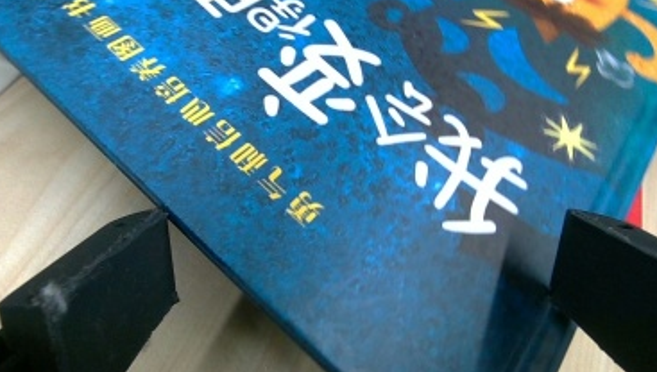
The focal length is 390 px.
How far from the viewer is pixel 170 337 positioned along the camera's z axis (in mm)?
116

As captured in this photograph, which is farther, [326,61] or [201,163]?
[326,61]

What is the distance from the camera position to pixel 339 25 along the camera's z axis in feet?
0.46

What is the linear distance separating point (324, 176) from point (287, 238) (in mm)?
20

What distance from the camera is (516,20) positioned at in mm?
169

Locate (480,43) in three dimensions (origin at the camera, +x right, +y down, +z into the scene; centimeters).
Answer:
(6.0, -5.6, 15.5)

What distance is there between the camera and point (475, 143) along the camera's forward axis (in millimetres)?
119

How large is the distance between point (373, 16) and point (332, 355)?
4.76 inches

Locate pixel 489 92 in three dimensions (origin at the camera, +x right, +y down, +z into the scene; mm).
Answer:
(57, -33, 137)

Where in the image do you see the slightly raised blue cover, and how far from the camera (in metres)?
[369,142], 0.108 metres

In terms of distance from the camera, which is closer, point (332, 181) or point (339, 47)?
point (332, 181)

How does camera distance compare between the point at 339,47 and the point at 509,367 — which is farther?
the point at 339,47

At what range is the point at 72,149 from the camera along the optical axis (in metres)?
0.14

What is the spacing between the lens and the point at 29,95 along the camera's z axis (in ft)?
0.47

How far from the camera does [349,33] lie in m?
0.14

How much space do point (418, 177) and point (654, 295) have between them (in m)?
0.05

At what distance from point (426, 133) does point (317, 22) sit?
0.06 m

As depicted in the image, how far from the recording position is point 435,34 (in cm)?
15.1
